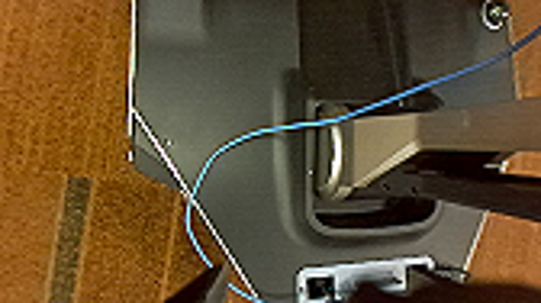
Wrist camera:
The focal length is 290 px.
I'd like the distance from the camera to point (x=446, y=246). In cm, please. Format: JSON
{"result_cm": 46.2}

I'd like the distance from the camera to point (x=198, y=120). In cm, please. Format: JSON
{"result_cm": 38.1}

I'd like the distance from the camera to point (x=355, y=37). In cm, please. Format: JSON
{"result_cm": 48.9}

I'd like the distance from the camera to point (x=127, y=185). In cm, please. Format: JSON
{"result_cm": 64.8}

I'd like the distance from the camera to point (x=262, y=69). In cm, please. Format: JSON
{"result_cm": 40.6}

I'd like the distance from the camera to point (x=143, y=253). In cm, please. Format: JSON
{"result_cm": 66.1}

